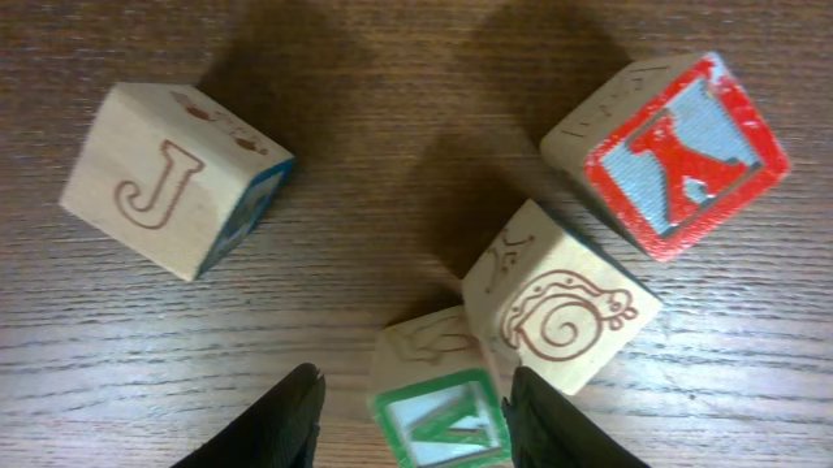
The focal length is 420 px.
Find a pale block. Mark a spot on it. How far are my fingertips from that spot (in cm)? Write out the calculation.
Where the fingertips would meet: at (411, 387), depth ≈ 9.5 cm
Pale block: at (560, 310), depth ≈ 9.2 cm
Forward = object depth − fingertip depth = 9.2 − 9.5 = -0.3 cm
Right of the fingertips ≈ 3.2 cm
Down from the fingertips ≈ -1.8 cm
Distance = √(forward² + right² + down²) = √((-0.3)² + 3.2² + (-1.8)²) = 3.7 cm
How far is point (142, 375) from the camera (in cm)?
13.6
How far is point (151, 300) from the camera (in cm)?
12.9
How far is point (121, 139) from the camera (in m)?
0.083
